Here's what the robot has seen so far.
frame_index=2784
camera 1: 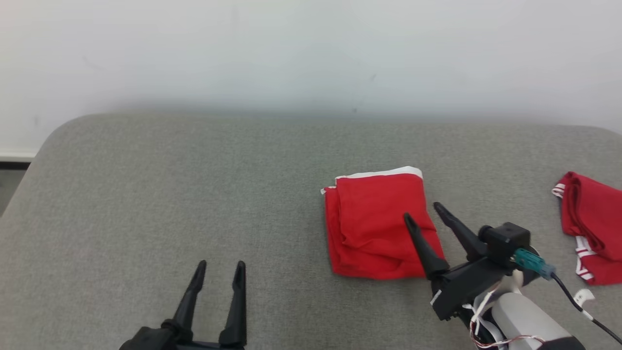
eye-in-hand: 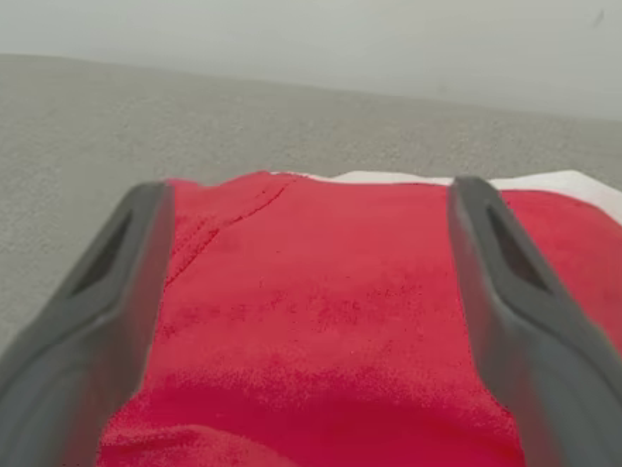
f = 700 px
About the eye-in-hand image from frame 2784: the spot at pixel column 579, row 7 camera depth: 47.4 centimeters
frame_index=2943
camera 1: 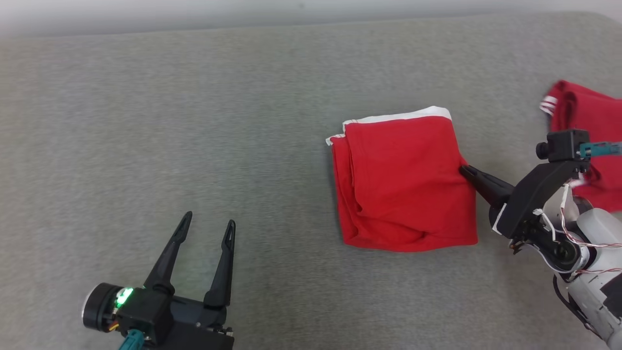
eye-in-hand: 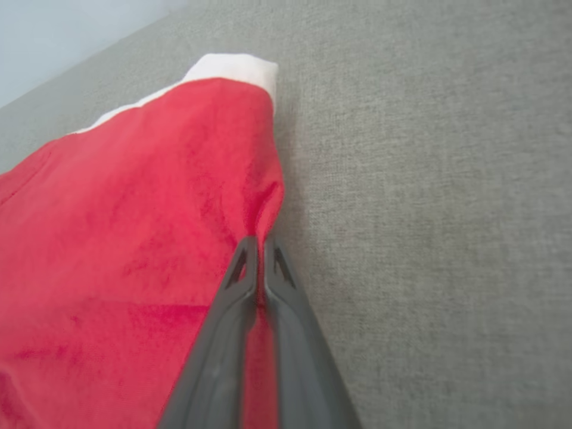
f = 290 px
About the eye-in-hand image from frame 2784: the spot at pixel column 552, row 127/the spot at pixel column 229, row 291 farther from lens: The spot at pixel column 552, row 127
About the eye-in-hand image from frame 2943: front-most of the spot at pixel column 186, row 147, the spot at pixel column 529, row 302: The spot at pixel column 529, row 302
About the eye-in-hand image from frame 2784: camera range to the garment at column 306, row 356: 18.9 centimeters
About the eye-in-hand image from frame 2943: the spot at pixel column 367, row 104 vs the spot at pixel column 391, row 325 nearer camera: The spot at pixel column 391, row 325
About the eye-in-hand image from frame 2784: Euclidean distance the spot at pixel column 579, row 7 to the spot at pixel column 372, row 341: 38.2 centimeters
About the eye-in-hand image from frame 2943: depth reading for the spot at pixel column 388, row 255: 11.8 centimeters
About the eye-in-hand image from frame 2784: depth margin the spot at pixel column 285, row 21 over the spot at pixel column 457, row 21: 8.2 centimeters
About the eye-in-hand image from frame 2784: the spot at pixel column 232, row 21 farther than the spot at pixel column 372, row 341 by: 44.4 centimeters
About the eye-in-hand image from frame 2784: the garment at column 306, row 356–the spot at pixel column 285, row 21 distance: 47.5 centimeters
